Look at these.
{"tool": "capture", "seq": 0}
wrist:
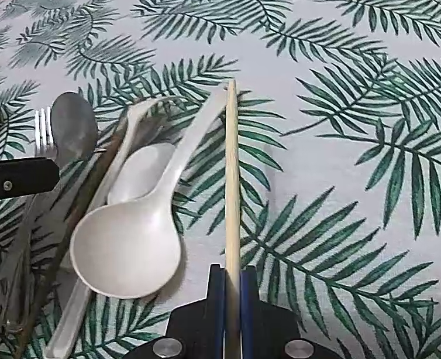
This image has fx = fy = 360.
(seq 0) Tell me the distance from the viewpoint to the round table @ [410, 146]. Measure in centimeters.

20.5

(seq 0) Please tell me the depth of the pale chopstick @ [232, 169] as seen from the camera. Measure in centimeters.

14.7

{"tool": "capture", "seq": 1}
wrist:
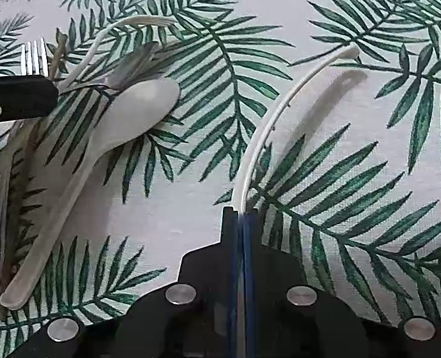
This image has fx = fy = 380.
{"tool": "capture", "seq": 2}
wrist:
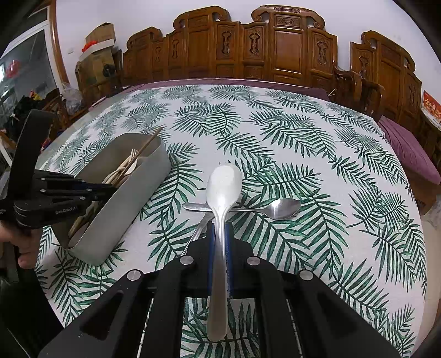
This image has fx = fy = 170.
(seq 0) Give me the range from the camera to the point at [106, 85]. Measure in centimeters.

30.9

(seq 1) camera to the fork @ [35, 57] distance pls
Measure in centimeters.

26.7

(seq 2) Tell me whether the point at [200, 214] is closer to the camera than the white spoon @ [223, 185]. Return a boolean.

False

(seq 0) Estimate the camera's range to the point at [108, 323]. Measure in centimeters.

17.2

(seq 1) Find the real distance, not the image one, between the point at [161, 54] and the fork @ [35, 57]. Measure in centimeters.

12.0

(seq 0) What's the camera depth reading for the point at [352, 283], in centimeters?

16.1

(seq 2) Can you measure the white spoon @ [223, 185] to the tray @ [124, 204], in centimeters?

13.2

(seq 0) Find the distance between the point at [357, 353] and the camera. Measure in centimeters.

14.0

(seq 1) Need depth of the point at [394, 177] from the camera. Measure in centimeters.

15.2

